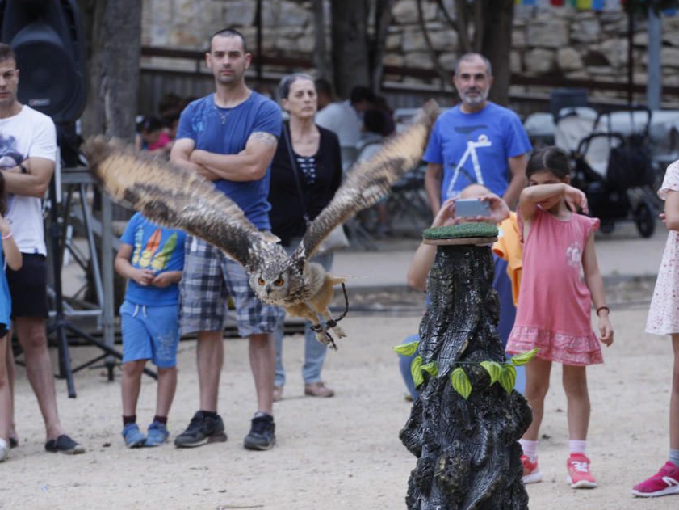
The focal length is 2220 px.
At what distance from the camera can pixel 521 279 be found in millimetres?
10583

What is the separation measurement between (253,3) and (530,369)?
3178cm

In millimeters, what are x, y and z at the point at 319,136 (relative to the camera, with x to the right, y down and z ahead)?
(-131, -769, 14381)

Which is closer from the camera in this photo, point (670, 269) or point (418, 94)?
point (670, 269)

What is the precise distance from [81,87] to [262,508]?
577 cm

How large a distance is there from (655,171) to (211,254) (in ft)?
61.2

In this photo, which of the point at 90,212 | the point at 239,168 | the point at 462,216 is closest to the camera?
the point at 462,216

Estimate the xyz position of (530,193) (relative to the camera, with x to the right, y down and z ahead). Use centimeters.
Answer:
(87, -28, 1017)

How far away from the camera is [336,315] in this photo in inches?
806

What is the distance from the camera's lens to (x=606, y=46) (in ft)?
141

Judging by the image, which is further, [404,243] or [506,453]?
[404,243]

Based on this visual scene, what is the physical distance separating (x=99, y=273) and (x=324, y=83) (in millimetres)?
7643

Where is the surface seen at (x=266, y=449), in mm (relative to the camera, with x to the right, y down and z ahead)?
(-392, 1050, 11980)

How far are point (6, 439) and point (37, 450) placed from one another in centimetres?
50

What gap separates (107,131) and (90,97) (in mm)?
5878

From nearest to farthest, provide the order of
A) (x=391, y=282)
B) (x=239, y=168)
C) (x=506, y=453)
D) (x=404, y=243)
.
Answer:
(x=506, y=453), (x=239, y=168), (x=391, y=282), (x=404, y=243)

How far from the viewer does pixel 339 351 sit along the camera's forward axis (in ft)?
57.4

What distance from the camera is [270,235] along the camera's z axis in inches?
441

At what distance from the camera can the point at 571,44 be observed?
43.0 m

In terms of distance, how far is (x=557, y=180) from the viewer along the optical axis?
33.6 feet

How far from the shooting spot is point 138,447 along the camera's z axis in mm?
12257

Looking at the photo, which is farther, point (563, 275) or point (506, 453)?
point (563, 275)

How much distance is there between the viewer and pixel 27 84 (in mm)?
14873
